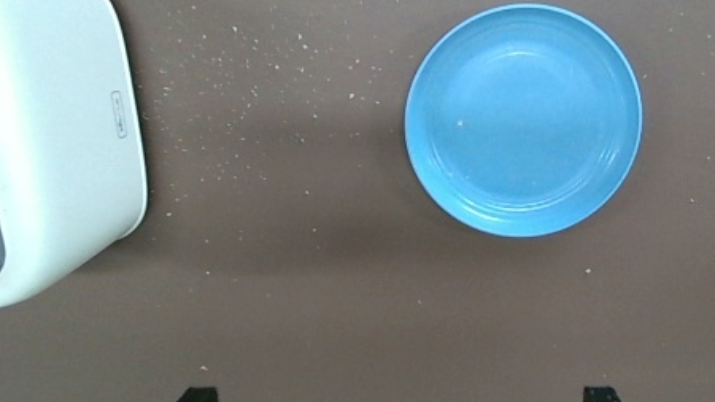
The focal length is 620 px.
Operator: To reach the white toaster near (35, 164), which way would the blue plate near (523, 112) need to slide across the image, right or left?
A: right
B: left
Robot: B: left
Operator: width of the blue plate near (523, 112) less than 3.7 inches?
A: Yes
B: No
Robot: B: No
